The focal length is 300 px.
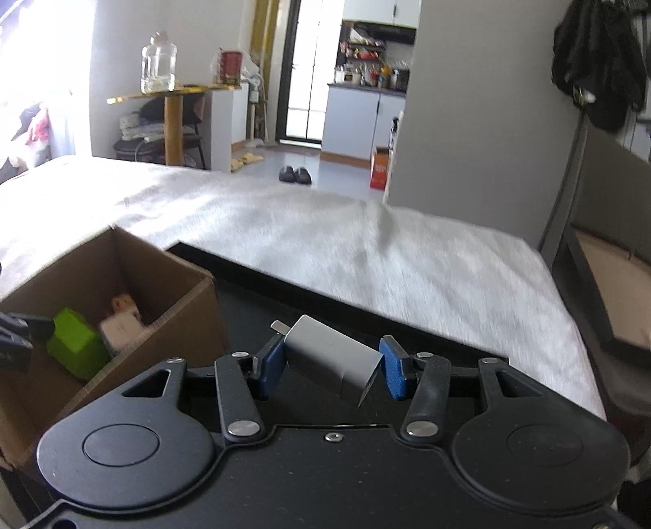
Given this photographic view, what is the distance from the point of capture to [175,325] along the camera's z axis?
175 millimetres

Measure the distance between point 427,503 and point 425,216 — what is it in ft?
2.14

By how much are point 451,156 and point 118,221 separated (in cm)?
145.3

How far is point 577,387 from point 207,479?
39.6 centimetres

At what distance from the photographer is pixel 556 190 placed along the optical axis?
1.28 m

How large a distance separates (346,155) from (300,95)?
3.389 ft

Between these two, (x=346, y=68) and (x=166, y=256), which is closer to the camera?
(x=166, y=256)

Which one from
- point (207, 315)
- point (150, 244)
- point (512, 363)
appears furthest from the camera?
point (512, 363)

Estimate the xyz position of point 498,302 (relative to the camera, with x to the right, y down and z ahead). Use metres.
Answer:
(0.240, 0.053, 0.397)

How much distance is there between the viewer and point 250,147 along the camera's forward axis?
3039mm

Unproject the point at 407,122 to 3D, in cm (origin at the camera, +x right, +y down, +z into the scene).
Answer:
(36.6, -72.7, 137.7)

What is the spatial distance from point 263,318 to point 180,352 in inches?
5.42

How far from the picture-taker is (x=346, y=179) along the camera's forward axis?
238.5 cm

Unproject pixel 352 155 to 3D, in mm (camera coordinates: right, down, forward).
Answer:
(176, -1063, 2764)

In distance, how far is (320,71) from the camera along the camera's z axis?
9.264ft

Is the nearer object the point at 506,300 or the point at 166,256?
the point at 166,256

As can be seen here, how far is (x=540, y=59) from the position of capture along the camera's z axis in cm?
95.4

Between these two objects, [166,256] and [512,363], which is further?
[512,363]

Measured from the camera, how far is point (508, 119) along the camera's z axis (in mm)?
1194

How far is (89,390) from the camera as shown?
0.374ft

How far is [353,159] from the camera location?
277.1cm

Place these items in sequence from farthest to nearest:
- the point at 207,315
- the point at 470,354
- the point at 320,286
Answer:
the point at 320,286 → the point at 470,354 → the point at 207,315

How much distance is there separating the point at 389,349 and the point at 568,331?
39.2 cm
